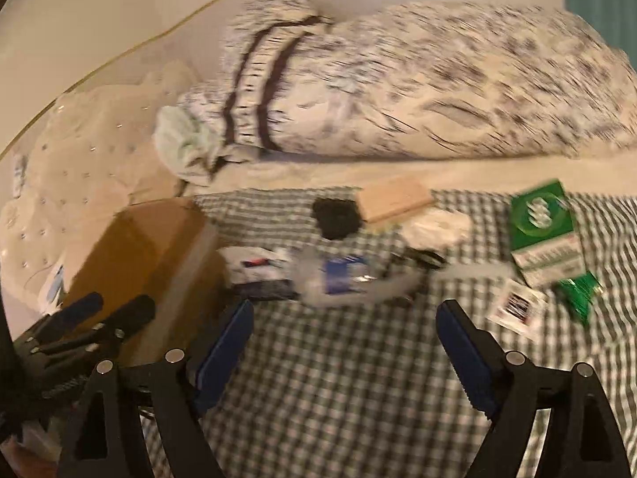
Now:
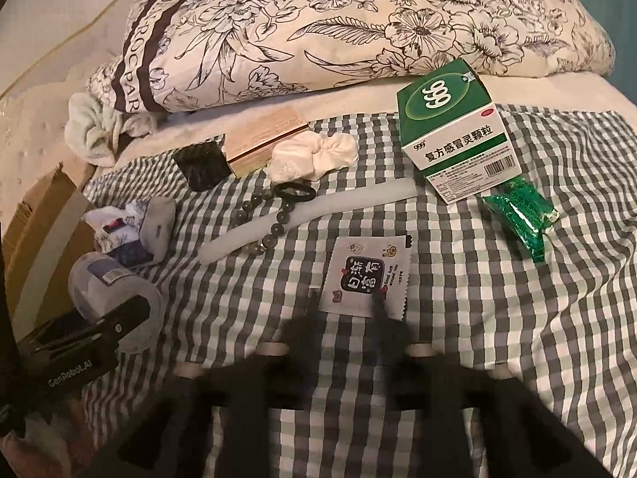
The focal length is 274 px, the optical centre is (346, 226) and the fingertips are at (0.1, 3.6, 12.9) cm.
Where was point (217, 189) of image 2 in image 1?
[352, 242]
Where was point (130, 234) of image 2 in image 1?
[274, 273]
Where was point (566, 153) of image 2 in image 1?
[613, 240]
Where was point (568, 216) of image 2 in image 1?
[607, 290]
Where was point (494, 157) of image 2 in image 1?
[570, 265]
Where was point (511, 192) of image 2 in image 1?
[574, 276]
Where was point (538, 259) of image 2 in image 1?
[584, 321]
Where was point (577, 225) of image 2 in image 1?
[612, 296]
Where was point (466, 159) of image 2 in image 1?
[552, 265]
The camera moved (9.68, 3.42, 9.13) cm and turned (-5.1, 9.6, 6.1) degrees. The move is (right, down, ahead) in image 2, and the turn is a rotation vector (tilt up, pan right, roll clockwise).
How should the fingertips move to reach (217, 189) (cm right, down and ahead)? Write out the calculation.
In image 1: (352, 242)
Lens distortion: too large to triangulate
Estimated depth ≈ 29.6 cm
Right of the camera ≈ -15.3 cm
Down from the camera ≈ -4.4 cm
Offset = (right, down, depth) - fingertips = (-15.3, -4.4, 29.6) - (0.1, 3.6, 12.9) = (-15.4, -8.0, 16.7) cm
Between the fingers? no
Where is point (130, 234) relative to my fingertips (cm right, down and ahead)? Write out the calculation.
In image 1: (274, 273)
Lens distortion: too large to triangulate
Estimated depth ≈ 23.1 cm
Right of the camera ≈ -23.7 cm
Down from the camera ≈ 0.9 cm
Offset = (right, down, depth) - fingertips = (-23.7, 0.9, 23.1) - (0.1, 3.6, 12.9) = (-23.8, -2.7, 10.2) cm
Between the fingers? no
